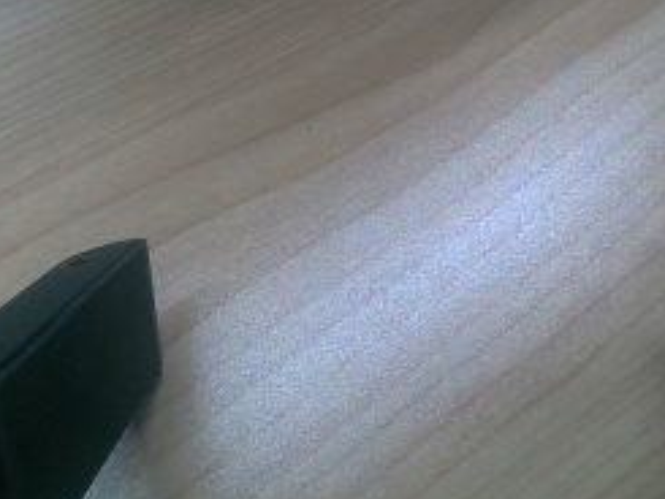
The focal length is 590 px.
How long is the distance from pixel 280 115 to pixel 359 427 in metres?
0.082

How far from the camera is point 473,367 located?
0.122 metres

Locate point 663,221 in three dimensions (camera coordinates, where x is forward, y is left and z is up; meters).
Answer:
(0.134, -0.079, 0.007)

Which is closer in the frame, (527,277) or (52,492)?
(52,492)

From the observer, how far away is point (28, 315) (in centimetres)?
7.4

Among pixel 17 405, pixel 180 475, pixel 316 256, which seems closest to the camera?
pixel 17 405

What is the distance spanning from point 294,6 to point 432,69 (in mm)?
47

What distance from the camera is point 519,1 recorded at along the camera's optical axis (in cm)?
17.1

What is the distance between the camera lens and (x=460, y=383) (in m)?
0.121

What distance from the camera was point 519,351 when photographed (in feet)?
0.404

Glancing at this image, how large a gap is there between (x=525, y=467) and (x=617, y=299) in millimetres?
43

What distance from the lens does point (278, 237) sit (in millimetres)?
139

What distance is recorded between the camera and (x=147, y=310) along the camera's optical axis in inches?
3.80

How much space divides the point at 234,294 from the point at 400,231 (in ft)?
0.132

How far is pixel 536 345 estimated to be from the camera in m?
0.123

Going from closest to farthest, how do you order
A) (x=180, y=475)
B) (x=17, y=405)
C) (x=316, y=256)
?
(x=17, y=405) → (x=180, y=475) → (x=316, y=256)

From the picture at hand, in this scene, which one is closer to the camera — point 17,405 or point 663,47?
point 17,405

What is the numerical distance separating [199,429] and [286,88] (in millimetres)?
91

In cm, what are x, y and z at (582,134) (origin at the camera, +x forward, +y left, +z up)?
(14.7, -6.5, 3.0)

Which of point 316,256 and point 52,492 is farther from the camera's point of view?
point 316,256

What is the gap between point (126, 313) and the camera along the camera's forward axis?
0.088 meters

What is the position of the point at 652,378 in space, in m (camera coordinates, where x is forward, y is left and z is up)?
(0.118, -0.067, -0.027)

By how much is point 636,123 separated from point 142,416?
0.444 ft
